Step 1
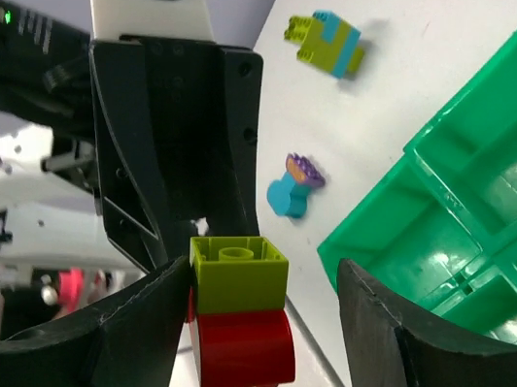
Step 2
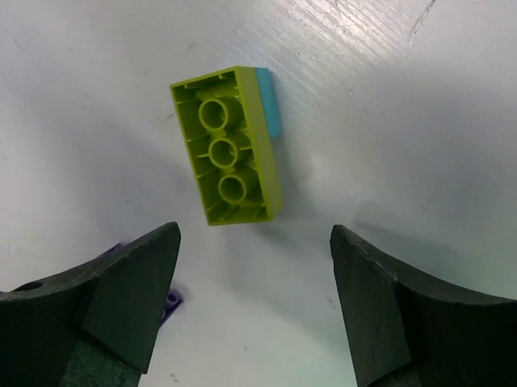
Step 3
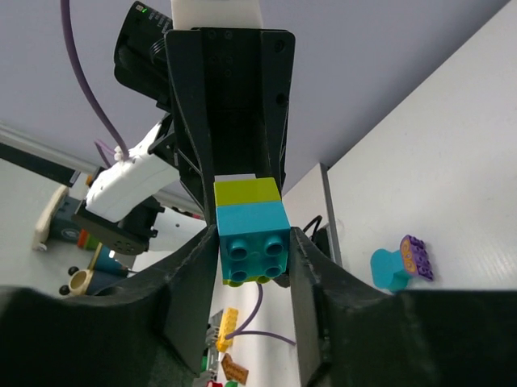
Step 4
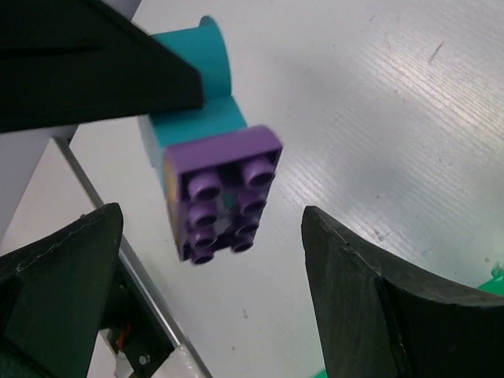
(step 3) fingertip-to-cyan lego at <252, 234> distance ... 13 millimeters
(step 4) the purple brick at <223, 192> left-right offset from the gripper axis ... right 5 millimeters
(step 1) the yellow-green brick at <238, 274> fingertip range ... 21 millimeters
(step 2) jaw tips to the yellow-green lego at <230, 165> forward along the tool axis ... 11 millimeters
